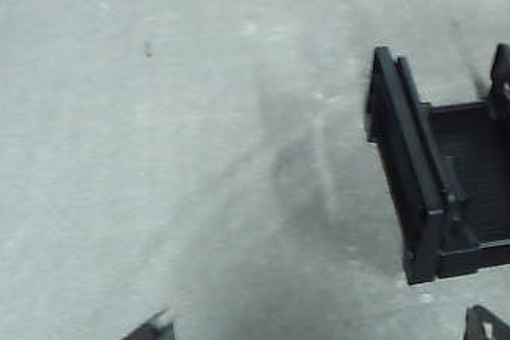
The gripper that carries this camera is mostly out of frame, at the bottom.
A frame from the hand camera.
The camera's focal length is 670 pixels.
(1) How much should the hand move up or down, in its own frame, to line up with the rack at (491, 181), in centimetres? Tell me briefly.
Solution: Shift 8.9 cm down.
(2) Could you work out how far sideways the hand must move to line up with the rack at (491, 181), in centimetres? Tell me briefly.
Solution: Probably 10.8 cm right.
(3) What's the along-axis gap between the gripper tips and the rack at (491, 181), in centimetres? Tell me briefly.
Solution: 29.9 cm forward.
